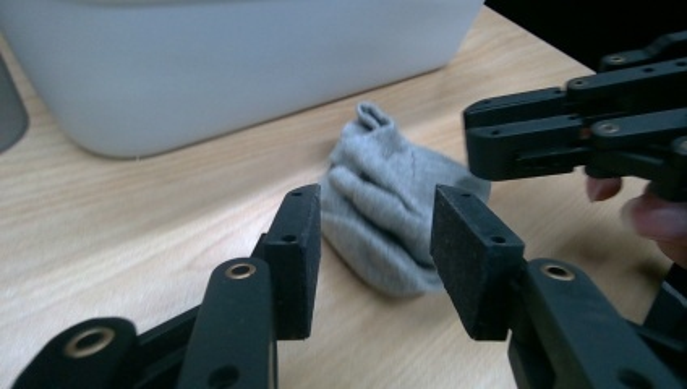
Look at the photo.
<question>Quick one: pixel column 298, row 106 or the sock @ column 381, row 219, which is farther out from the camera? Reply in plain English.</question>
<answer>Depth comparison of the sock @ column 381, row 219 and pixel column 298, row 106: the farther is pixel column 298, row 106.</answer>
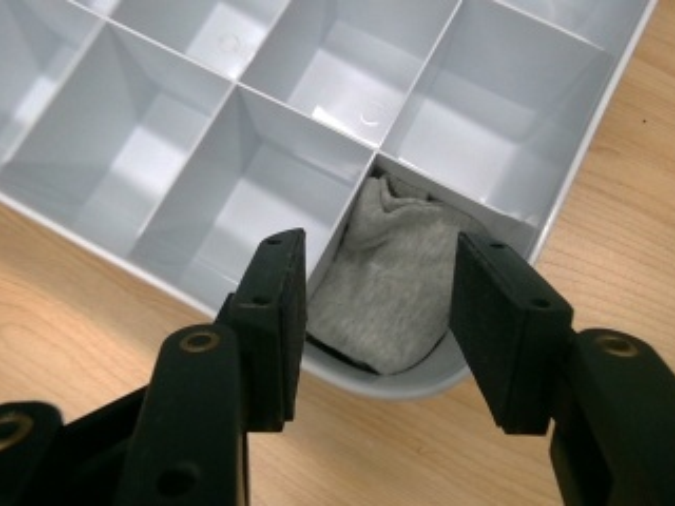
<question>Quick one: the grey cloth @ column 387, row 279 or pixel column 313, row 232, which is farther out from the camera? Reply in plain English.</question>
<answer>Depth comparison of pixel column 313, row 232 and the grey cloth @ column 387, row 279: the farther is pixel column 313, row 232.</answer>
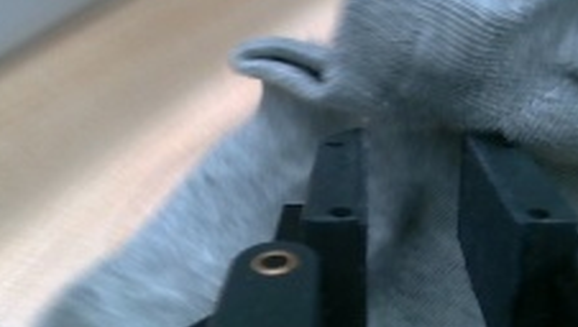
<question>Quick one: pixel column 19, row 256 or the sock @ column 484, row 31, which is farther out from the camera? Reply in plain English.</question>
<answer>Depth comparison of the sock @ column 484, row 31 and pixel column 19, row 256: the farther is pixel column 19, row 256.</answer>
